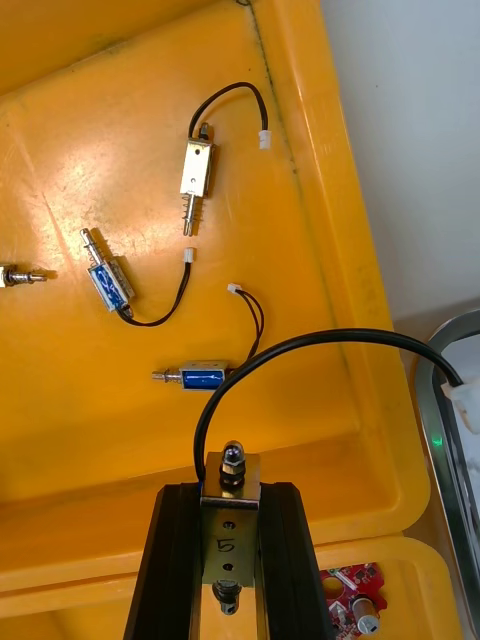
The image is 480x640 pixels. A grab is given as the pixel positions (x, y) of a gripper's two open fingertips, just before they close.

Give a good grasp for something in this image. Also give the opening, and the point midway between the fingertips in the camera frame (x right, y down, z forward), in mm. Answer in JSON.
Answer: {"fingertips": [[166, 184], [227, 196]], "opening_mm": 36, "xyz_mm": [-20, -70, 230]}

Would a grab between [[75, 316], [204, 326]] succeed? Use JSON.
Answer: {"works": false, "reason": "slips"}

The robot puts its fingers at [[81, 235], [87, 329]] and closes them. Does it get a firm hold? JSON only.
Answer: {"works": false, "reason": "slips"}

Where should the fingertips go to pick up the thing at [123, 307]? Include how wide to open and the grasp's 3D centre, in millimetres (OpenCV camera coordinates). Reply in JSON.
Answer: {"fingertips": [[118, 236], [123, 331]], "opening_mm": 62, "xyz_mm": [-70, -16, 251]}

